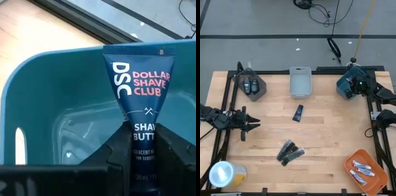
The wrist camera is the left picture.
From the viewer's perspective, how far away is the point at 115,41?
9.32 inches

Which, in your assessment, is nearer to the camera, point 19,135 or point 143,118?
point 143,118

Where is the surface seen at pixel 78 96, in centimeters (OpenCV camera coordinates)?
(-1.9, -0.1, 18.3)

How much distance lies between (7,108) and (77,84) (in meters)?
0.066

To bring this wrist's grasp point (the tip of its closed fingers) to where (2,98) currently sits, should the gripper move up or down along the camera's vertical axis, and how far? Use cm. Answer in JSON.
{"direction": "up", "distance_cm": 1.9}

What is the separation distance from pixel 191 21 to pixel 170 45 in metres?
1.632

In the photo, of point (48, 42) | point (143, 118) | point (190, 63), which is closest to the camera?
point (143, 118)

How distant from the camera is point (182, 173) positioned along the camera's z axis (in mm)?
57

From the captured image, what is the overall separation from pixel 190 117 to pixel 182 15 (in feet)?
5.381

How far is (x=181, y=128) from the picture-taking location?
0.182m

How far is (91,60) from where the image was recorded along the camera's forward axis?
146 millimetres

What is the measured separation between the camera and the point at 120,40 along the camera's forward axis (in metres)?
0.233

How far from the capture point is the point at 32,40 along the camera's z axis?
0.242 metres

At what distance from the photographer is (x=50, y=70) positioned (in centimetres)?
14.5

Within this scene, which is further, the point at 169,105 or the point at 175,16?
the point at 175,16

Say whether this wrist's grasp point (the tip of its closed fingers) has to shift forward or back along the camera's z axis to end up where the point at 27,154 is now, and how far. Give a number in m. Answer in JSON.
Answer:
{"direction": "forward", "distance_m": 0.027}

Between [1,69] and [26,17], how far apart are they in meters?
0.089

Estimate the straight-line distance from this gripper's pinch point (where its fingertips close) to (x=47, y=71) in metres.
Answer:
0.085

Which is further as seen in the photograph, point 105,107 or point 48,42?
point 48,42

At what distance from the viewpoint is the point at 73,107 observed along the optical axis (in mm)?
191

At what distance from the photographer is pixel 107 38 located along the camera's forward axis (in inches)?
9.48

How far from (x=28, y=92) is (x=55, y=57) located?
0.032 metres

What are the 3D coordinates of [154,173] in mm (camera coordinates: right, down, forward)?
(27, 37, 82)

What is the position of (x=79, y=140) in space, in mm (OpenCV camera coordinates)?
(-18, 43, 179)

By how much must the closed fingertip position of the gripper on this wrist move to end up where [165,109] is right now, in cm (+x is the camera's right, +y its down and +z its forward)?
(5.1, -0.6, 8.7)

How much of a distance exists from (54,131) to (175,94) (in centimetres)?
14.0

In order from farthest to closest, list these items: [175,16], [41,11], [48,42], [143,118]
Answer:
[175,16]
[41,11]
[48,42]
[143,118]
